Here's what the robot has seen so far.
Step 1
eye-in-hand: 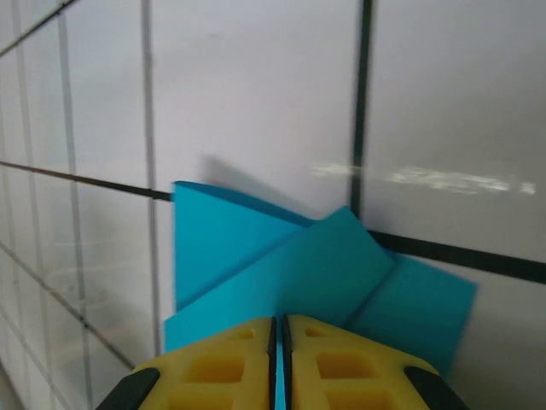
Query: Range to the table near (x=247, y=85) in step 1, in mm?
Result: 104 millimeters
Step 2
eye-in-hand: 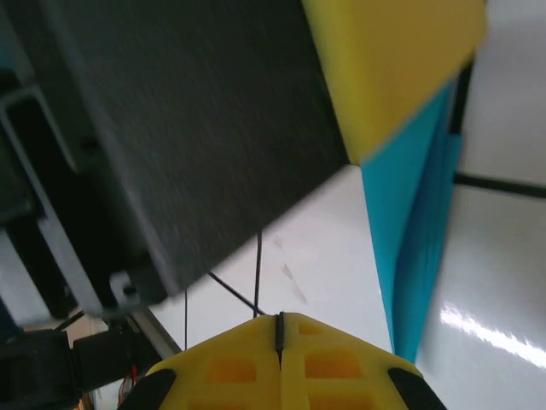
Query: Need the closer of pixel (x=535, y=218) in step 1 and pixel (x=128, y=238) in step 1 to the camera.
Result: pixel (x=535, y=218) in step 1
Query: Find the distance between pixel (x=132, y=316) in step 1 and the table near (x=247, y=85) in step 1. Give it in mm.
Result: 139 millimeters
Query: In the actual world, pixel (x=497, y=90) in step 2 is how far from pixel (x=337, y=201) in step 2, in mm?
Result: 73 millimeters
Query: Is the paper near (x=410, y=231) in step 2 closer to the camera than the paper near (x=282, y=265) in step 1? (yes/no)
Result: no
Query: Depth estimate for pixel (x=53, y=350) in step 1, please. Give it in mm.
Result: 298 millimeters
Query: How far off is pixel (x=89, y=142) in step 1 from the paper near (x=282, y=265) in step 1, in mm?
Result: 156 millimeters
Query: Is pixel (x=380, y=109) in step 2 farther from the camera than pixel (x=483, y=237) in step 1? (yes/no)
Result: no
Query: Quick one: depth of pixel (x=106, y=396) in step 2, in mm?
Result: 622 millimeters
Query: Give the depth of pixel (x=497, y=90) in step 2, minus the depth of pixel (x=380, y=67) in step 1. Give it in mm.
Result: 24 millimeters
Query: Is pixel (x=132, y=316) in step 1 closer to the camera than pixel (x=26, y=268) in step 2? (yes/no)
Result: no
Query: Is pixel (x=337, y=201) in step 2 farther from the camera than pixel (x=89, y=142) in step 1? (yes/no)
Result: no
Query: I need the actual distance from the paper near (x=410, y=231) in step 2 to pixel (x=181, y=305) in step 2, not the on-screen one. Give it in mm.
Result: 242 millimeters
